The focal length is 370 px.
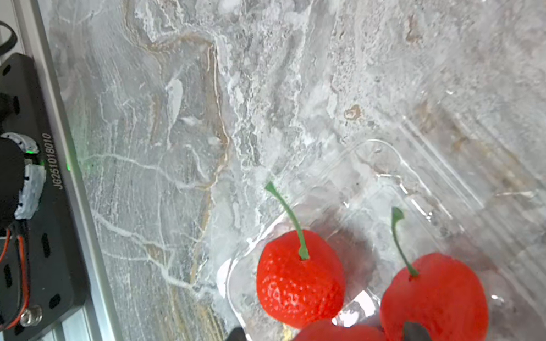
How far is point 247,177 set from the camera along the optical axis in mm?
209

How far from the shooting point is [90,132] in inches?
10.93

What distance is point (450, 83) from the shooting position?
0.159 meters

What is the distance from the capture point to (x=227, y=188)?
21.5cm

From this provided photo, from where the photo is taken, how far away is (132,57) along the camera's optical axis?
0.266 metres

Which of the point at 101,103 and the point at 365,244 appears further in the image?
the point at 101,103

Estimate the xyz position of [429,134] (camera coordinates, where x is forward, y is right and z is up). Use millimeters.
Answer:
(162, 73, 16)

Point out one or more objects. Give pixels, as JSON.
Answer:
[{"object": "open clear container", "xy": [423, 178]}]

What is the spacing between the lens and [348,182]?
179 mm

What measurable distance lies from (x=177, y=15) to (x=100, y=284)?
16.7 centimetres

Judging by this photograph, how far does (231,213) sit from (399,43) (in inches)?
4.86

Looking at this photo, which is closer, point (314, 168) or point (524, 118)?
point (524, 118)

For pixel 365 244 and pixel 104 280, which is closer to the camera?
pixel 365 244

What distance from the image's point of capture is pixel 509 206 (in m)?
0.142

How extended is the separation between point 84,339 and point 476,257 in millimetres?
233

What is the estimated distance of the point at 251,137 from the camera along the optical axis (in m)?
0.211

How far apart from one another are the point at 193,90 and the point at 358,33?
108 mm

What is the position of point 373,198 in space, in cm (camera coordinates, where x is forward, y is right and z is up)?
(17.2, 4.8, -1.2)
